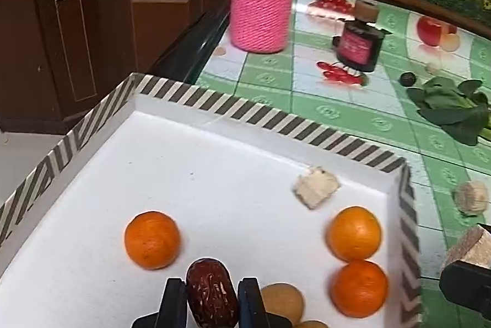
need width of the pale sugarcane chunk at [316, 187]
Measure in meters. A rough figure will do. That'd be about 0.03 m.
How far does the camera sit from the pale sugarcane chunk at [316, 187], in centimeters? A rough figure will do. I'd say 21 cm.
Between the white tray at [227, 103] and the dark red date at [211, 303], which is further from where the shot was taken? The white tray.
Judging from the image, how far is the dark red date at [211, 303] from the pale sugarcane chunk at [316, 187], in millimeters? About 129 mm apart.
